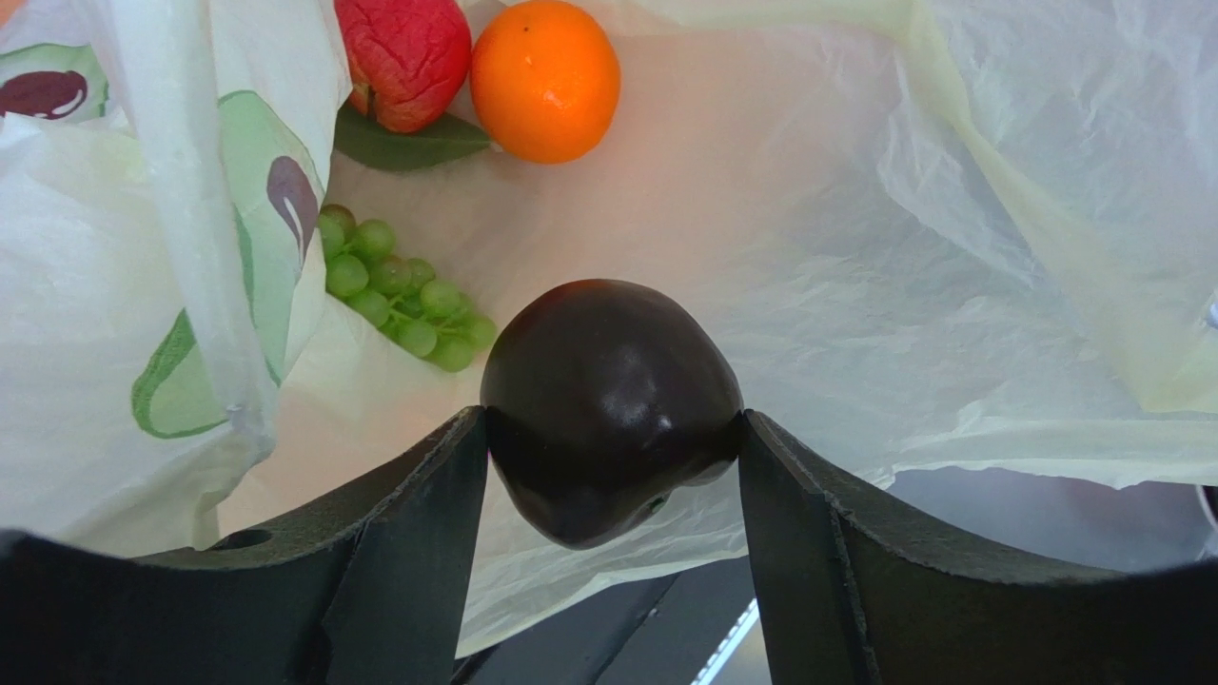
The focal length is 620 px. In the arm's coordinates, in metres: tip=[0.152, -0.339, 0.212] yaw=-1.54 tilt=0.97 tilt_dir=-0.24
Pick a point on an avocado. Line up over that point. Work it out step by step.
Avocado: pixel (611, 407)
Where the gripper would land: (614, 427)
Offset right in the image ≈ -0.008 m
Offset up in the image ≈ 0.005 m
Image right, in the arm's axes = (cos(yaw), sin(yaw)) = (cos(-1.54), sin(-1.54)) = (0.031, -1.000)
Image up, in the arm's axes = (-sin(yaw), cos(yaw)) = (1.000, 0.031)
Move = offset right · image right + offset up · image up = -0.008 · (0.031, -1.000) + 0.005 · (1.000, 0.031) = (0.005, 0.008) m
Goal = tip + move = (0.152, -0.339) + (0.005, 0.008) = (0.157, -0.331) m
Distance to move = √(0.005² + 0.008²) = 0.009 m
Already lined up (within 0.02 m)? 0.009 < 0.02, so yes
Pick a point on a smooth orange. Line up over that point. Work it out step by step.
Smooth orange: pixel (545, 78)
Where the gripper would land: (614, 427)
Offset right in the image ≈ 0.016 m, after correcting for the viewing angle (in raw pixels, the point is left of the landing spot)
Offset up in the image ≈ 0.151 m
Image right, in the arm's axes = (cos(yaw), sin(yaw)) = (cos(-1.54), sin(-1.54)) = (0.031, -1.000)
Image up, in the arm's axes = (-sin(yaw), cos(yaw)) = (1.000, 0.031)
Move = offset right · image right + offset up · image up = 0.016 · (0.031, -1.000) + 0.151 · (1.000, 0.031) = (0.151, -0.011) m
Goal = tip + move = (0.152, -0.339) + (0.151, -0.011) = (0.303, -0.350) m
Distance to move = √(0.151² + (-0.011)²) = 0.151 m
Already lined up (within 0.02 m)? 0.151 ≥ 0.02, so no
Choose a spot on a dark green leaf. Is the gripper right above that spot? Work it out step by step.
Dark green leaf: pixel (407, 144)
Where the gripper would land: (614, 427)
Offset right in the image ≈ -0.043 m
Offset up in the image ≈ 0.128 m
Image right, in the arm's axes = (cos(yaw), sin(yaw)) = (cos(-1.54), sin(-1.54)) = (0.031, -1.000)
Image up, in the arm's axes = (-sin(yaw), cos(yaw)) = (1.000, 0.031)
Move = offset right · image right + offset up · image up = -0.043 · (0.031, -1.000) + 0.128 · (1.000, 0.031) = (0.127, 0.047) m
Goal = tip + move = (0.152, -0.339) + (0.127, 0.047) = (0.279, -0.292) m
Distance to move = √(0.127² + 0.047²) = 0.135 m
Lined up (within 0.02 m)? 0.135 ≥ 0.02, so no
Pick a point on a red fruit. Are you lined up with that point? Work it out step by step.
Red fruit: pixel (405, 54)
Where the gripper would land: (614, 427)
Offset right in the image ≈ -0.046 m
Offset up in the image ≈ 0.155 m
Image right, in the arm's axes = (cos(yaw), sin(yaw)) = (cos(-1.54), sin(-1.54)) = (0.031, -1.000)
Image up, in the arm's axes = (-sin(yaw), cos(yaw)) = (1.000, 0.031)
Move = offset right · image right + offset up · image up = -0.046 · (0.031, -1.000) + 0.155 · (1.000, 0.031) = (0.154, 0.051) m
Goal = tip + move = (0.152, -0.339) + (0.154, 0.051) = (0.306, -0.288) m
Distance to move = √(0.154² + 0.051²) = 0.162 m
Lined up (within 0.02 m)? 0.162 ≥ 0.02, so no
